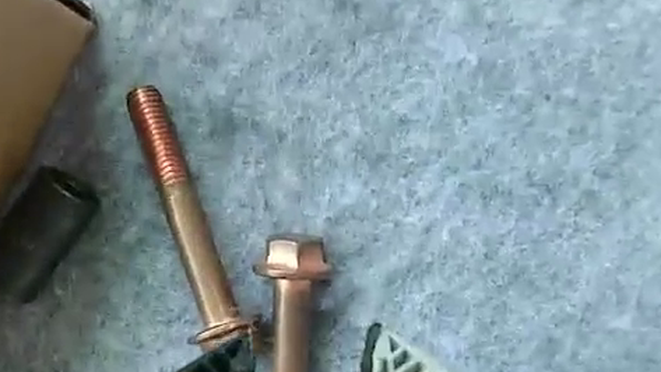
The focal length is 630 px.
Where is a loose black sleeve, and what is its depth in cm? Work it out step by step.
Position in the image: (37, 232)
Opposite edges: (5, 212), (65, 255)
Span in pixels = sqrt((65 - 5)^2 + (255 - 212)^2) = 74 px
Real span ≈ 1.8 cm
Distance from the camera = focal length * real span / span in pixels = 630 * 1.8 / 74 = 15.3 cm
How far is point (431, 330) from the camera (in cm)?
16.0
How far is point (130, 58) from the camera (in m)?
0.161
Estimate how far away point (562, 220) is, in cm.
15.5
